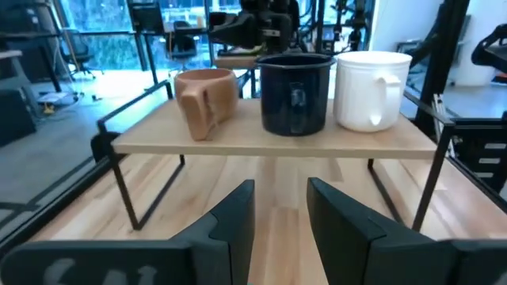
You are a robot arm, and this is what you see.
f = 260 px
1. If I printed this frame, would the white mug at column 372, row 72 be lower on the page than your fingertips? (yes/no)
no
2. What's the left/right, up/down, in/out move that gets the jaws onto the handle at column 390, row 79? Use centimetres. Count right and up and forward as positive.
13.6, 2.8, 19.1
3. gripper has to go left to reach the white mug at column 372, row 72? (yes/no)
no
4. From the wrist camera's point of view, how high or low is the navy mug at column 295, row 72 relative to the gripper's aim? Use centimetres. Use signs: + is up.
3.4
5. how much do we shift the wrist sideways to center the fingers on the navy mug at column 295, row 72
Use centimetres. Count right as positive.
3.3
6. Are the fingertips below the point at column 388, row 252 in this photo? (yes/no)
no
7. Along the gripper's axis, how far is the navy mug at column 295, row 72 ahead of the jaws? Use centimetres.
20.1
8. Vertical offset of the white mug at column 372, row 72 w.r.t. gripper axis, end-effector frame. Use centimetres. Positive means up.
3.4
